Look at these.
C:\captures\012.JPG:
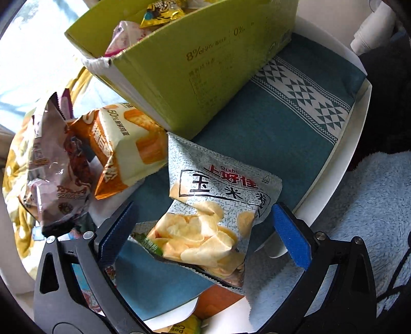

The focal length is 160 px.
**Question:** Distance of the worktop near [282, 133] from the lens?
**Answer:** 6.5 inches

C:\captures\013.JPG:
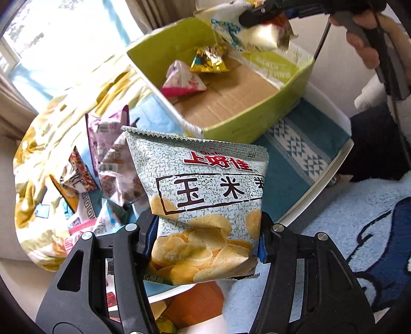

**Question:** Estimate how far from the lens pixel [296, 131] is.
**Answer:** 11.7 inches

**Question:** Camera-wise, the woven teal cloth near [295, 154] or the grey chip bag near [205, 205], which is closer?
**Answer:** the grey chip bag

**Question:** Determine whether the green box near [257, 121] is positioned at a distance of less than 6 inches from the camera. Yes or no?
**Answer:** no

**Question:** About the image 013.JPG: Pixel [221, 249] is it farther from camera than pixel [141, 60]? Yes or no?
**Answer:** no

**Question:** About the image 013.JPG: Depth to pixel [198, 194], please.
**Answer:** 3.2 inches

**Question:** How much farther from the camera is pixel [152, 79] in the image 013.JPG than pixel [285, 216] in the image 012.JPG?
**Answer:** 10.5 inches

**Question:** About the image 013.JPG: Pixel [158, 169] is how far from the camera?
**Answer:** 3.4 inches

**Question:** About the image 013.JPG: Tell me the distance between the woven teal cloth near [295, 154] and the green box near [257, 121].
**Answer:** 5.2 inches

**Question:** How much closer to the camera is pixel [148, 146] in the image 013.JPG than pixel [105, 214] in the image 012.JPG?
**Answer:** 2.8 inches

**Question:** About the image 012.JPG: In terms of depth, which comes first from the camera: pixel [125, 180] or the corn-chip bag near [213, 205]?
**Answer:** the corn-chip bag near [213, 205]

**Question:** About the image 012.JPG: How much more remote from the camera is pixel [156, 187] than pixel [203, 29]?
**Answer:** 4.2 inches

